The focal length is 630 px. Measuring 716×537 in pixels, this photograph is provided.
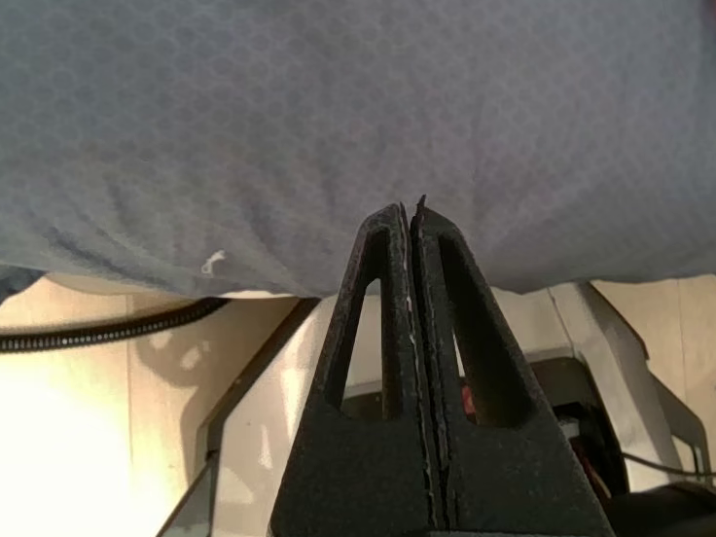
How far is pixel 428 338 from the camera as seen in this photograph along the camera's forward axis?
9.5 centimetres

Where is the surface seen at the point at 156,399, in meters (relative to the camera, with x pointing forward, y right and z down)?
(0.731, -0.236, 0.151)

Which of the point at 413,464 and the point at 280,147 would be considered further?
the point at 280,147

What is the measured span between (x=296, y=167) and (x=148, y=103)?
54 millimetres

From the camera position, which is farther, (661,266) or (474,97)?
(661,266)

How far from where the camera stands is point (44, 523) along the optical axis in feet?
2.270

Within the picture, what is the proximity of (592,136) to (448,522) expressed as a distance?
222mm

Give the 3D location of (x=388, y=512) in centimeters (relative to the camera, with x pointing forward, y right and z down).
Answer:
(7.2, 0.3, 2.7)

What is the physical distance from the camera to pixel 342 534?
0.069m

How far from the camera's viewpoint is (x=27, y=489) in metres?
0.684

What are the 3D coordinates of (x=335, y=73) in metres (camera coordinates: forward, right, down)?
(0.214, -0.009, -0.066)

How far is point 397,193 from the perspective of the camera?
24.0cm

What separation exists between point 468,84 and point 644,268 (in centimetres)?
19.7

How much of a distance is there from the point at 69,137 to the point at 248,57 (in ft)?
0.201

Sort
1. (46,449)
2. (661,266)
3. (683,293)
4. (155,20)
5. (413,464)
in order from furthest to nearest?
(683,293), (46,449), (661,266), (155,20), (413,464)

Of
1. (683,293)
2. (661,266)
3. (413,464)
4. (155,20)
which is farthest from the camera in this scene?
(683,293)

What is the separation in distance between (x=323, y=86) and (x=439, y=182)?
0.060 meters

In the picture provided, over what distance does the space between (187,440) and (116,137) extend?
0.617 m

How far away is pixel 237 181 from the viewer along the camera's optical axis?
0.216 m

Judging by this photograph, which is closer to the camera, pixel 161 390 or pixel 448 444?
pixel 448 444

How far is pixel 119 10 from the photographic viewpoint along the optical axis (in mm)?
184

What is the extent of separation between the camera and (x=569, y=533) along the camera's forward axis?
71mm

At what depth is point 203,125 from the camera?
7.98 inches
